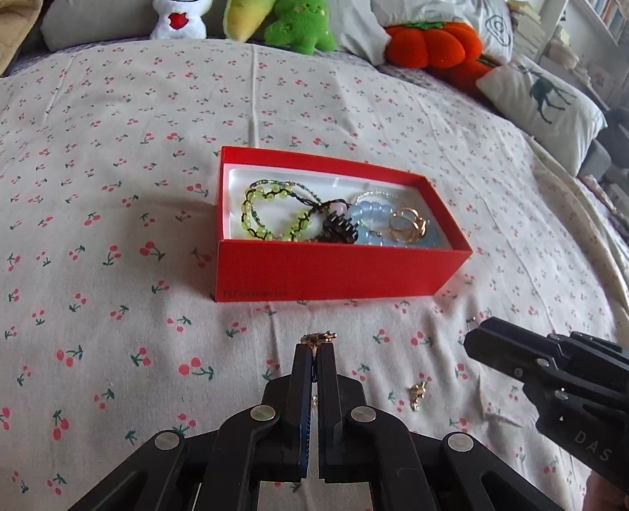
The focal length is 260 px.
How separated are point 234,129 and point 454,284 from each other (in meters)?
0.275

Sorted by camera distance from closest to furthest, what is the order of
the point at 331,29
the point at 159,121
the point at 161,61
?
the point at 159,121
the point at 161,61
the point at 331,29

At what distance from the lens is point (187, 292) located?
0.594 feet

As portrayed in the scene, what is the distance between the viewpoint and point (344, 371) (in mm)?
181

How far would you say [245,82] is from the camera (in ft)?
1.228

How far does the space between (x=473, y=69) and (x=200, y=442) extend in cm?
102.2

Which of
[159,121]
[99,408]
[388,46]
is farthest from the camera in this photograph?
[388,46]

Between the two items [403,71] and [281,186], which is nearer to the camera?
[281,186]

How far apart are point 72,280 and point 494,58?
1311mm

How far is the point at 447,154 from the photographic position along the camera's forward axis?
17.48 inches

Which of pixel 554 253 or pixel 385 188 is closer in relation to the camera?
pixel 385 188

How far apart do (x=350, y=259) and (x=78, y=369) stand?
0.176m

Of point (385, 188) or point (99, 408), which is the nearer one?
point (99, 408)

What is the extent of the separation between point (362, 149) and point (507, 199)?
0.837 feet

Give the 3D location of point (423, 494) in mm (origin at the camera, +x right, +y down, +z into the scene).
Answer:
(23, 51, 47)

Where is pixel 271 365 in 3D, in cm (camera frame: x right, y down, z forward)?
(-2.5, 6.4, 16.9)

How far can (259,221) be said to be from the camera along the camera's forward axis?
18.6 cm

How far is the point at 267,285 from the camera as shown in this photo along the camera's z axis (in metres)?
0.184

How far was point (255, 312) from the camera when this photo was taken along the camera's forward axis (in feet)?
0.617

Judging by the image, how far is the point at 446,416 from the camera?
173mm

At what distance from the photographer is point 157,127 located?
282 mm

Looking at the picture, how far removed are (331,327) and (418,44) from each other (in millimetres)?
859

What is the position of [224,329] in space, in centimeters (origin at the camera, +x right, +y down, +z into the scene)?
(-5.4, 4.4, 17.4)
